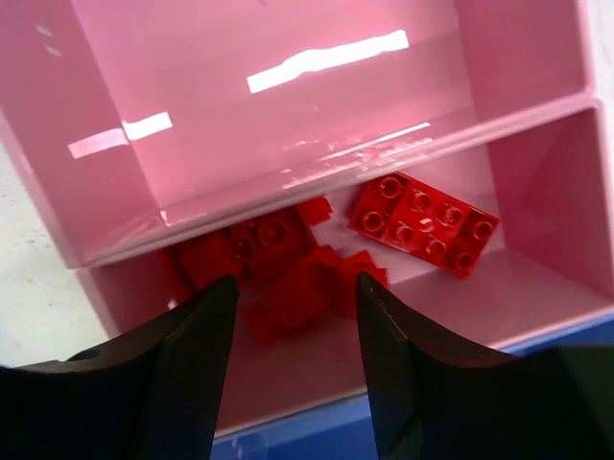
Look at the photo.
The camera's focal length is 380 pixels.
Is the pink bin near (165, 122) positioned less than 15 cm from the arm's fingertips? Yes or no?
yes

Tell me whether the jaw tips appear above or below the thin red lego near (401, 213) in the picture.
below

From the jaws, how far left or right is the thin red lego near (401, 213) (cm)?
right: 4.6 cm

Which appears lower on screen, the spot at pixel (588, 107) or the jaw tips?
the jaw tips

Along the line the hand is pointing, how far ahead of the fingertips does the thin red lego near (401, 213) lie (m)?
0.032 m

